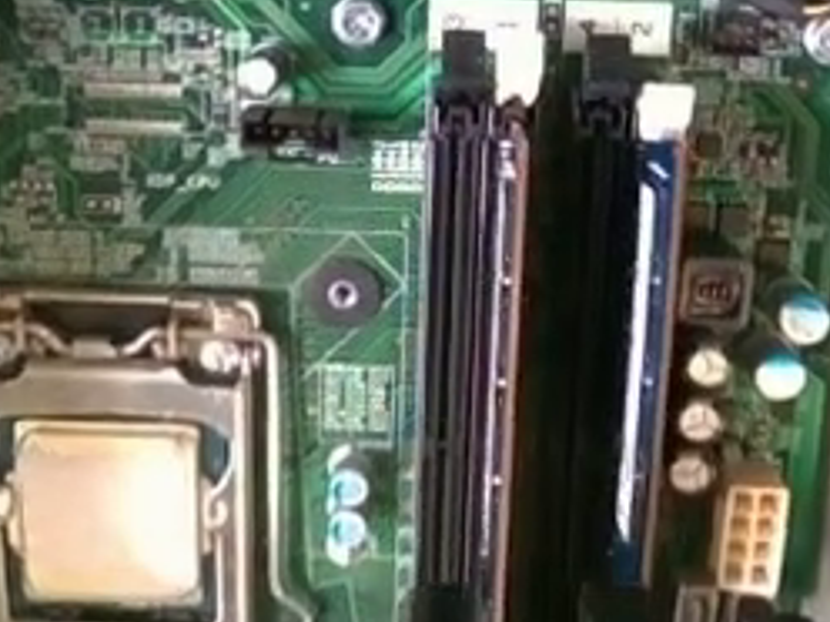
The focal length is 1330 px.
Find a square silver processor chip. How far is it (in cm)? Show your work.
Position in the image: (108, 493)
Edges: (11, 513), (199, 513)
Apparent size = 199 - 11 = 188 px
True size ≈ 3.1 cm
Distance from the camera = focal length × true size / apparent size = 1330 × 3.1 / 188 = 21.9 cm
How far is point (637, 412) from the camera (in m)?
0.194
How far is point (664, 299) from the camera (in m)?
0.188
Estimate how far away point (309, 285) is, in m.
0.213
